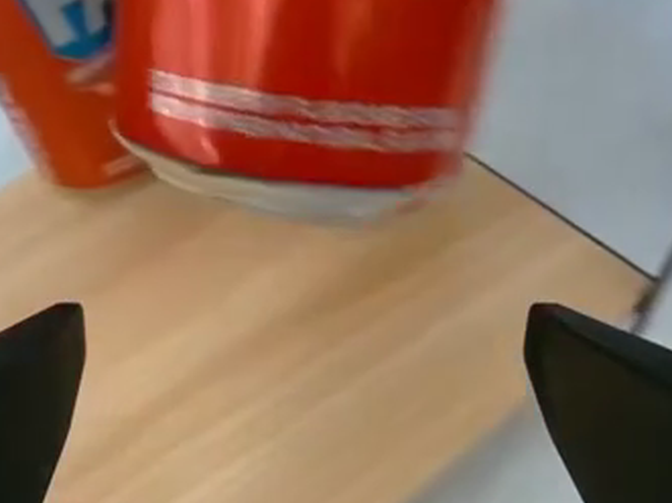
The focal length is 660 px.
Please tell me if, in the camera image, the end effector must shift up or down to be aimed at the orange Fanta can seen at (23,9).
up

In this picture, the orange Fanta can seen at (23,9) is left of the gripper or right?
left

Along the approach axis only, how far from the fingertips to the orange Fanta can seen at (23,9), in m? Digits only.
0.111

